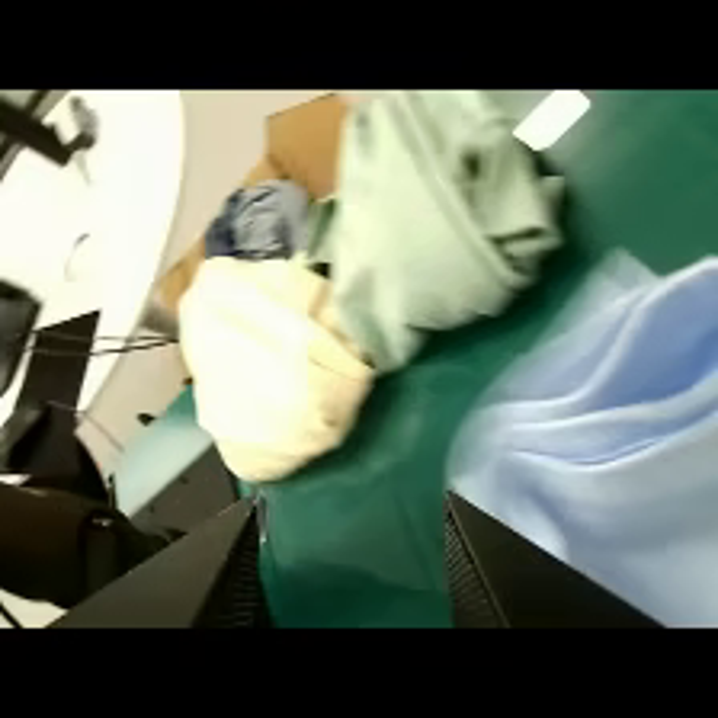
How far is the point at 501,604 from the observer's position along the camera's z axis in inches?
4.78

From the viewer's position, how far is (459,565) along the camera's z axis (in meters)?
0.149

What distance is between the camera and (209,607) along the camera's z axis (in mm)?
127

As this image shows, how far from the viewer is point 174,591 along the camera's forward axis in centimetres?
11.7

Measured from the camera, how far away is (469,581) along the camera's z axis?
14.2 centimetres

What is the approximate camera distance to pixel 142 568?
4.98 inches

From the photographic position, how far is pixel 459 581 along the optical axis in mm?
151

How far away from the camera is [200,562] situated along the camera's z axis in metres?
0.129

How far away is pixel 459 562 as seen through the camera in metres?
0.149
